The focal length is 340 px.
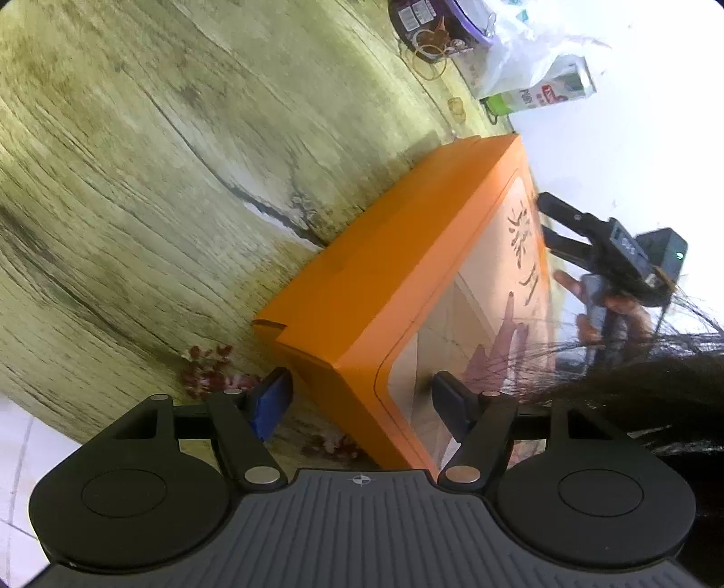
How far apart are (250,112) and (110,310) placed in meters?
0.139

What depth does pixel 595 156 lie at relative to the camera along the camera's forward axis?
427mm

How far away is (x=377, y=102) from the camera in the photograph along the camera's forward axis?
9.99 inches

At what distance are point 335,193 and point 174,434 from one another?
19.3cm

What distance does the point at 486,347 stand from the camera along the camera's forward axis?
18.2 cm

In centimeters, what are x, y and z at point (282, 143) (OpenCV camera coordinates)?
(-5.1, -9.7, 19.5)

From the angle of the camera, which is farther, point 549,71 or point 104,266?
point 549,71

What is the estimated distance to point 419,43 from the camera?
274 millimetres

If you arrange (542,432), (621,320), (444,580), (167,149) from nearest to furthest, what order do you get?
(444,580) → (542,432) → (167,149) → (621,320)

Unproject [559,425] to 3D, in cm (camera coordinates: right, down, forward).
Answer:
(5.1, 3.3, 7.2)

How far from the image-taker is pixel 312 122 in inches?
8.29

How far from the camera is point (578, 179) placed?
0.485 meters

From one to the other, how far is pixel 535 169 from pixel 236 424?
615 mm

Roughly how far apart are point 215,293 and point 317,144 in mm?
122

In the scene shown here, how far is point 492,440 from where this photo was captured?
0.071 metres

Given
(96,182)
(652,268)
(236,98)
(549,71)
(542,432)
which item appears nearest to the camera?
(542,432)

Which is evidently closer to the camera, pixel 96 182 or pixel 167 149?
pixel 96 182

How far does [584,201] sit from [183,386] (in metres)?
0.663

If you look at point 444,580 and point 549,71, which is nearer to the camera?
point 444,580

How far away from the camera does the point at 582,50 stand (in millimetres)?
289

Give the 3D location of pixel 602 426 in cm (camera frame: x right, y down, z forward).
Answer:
(6.2, 3.4, 6.7)

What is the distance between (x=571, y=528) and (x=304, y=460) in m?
0.203

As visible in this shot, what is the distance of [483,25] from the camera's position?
0.789 feet
